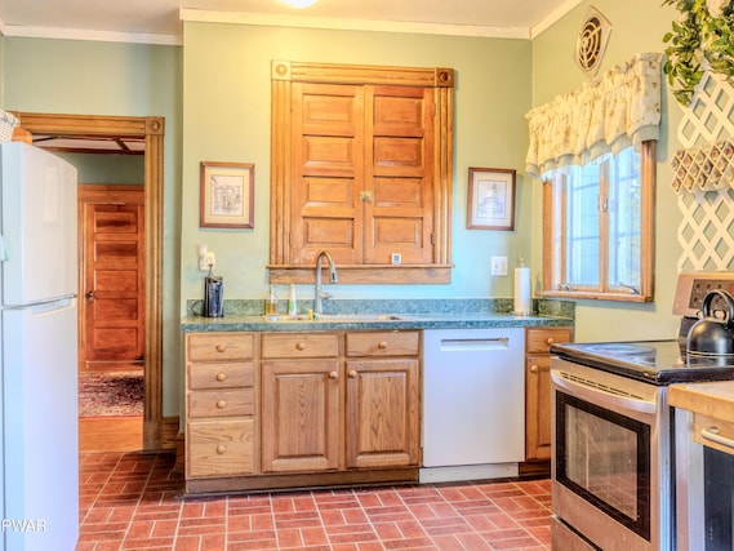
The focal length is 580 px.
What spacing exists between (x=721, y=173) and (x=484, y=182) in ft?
5.23

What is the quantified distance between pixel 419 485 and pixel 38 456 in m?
1.85

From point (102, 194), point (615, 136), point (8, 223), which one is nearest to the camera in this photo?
point (8, 223)

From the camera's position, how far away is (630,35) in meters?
2.68

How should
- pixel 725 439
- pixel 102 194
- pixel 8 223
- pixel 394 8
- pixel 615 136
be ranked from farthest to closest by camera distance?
pixel 102 194
pixel 394 8
pixel 615 136
pixel 8 223
pixel 725 439

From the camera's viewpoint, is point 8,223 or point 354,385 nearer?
point 8,223

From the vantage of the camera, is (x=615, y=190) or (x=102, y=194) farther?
(x=102, y=194)

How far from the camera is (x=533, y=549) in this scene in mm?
2367

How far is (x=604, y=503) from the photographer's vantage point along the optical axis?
6.04ft

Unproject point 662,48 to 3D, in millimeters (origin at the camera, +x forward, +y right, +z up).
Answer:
(2482, 1254, 964)

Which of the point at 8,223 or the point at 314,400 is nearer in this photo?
the point at 8,223

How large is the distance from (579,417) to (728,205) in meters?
0.94

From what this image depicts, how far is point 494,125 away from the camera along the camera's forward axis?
140 inches

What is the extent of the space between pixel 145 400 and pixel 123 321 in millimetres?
3347

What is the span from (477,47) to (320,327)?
1979mm

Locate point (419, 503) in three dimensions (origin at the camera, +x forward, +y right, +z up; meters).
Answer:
(2.82, 0.26, -1.11)

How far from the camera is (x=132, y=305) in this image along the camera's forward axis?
21.8 feet

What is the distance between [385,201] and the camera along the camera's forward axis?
342 centimetres

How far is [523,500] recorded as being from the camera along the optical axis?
2869 mm

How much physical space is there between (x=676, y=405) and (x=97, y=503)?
2.58 meters

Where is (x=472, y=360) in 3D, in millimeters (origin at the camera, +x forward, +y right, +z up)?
(3059, 555, -447)

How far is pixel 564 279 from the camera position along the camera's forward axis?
329 centimetres

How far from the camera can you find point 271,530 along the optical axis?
98.8 inches
